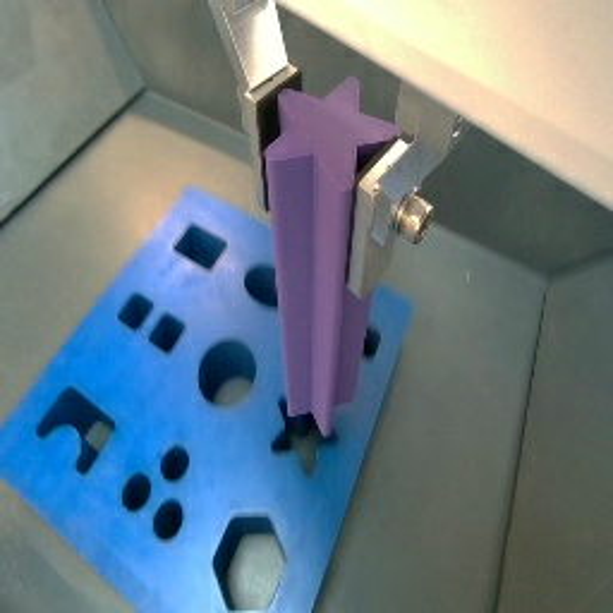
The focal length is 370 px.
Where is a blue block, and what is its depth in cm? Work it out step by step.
Position in the image: (144, 441)
Endpoints: (65, 344), (348, 496)
Size in the image = √((348 - 65)² + (496 - 344)²) = 321 px
True size ≈ 22.8 cm
Distance = focal length × true size / size in the image = 370 × 22.8 / 321 = 26.3 cm
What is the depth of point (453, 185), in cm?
38.1
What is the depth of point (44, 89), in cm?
44.5
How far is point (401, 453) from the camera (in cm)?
30.1
